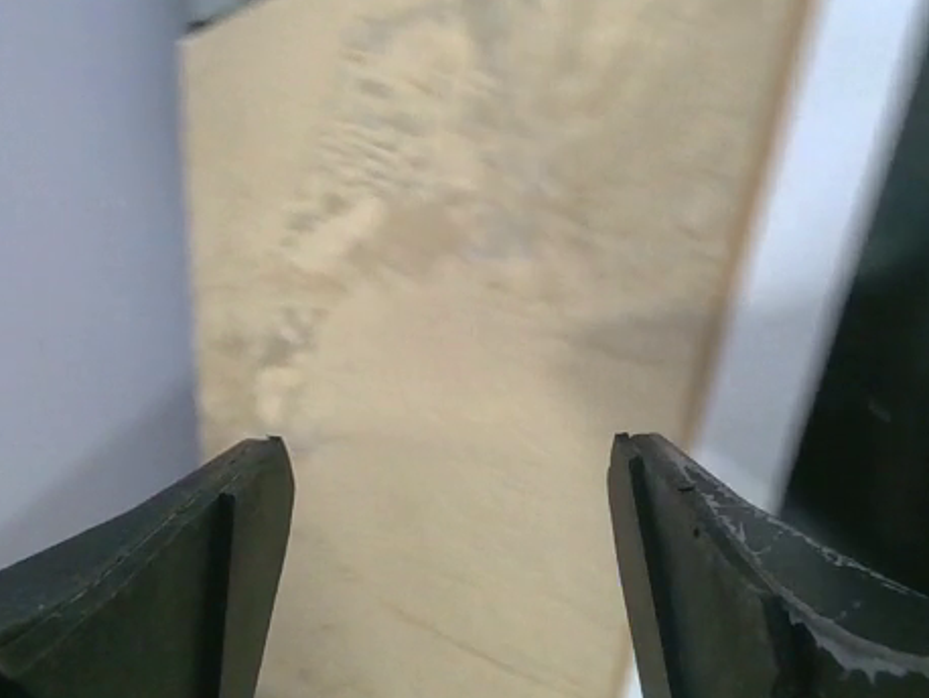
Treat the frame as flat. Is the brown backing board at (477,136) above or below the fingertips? above
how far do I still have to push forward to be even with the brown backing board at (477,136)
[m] roughly 0.084 m
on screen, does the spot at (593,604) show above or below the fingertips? below
